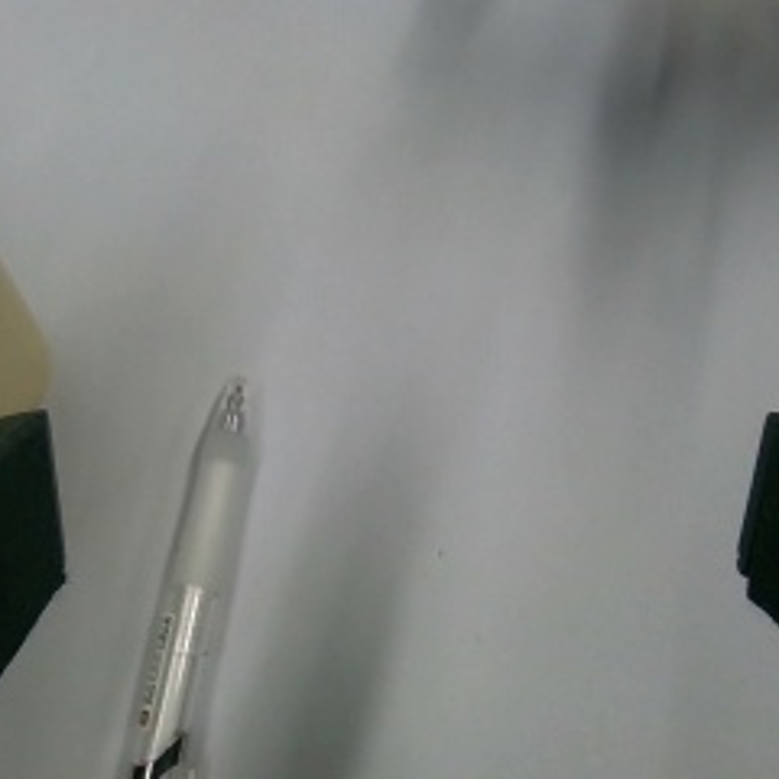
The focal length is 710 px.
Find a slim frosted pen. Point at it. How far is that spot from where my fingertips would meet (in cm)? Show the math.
Where the fingertips would meet: pixel (397, 436), depth ≈ 11.4 cm
Slim frosted pen: pixel (202, 572), depth ≈ 16.6 cm
Ahead = object depth - fingertip depth = 16.6 - 11.4 = 5.2 cm
Right of the fingertips ≈ -4.1 cm
Down from the fingertips ≈ 3.6 cm
Distance = √(ahead² + right² + down²) = √(5.2² + (-4.1)² + 3.6²) = 7.5 cm
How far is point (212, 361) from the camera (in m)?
0.20
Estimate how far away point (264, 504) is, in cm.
18.2
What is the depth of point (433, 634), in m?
0.17
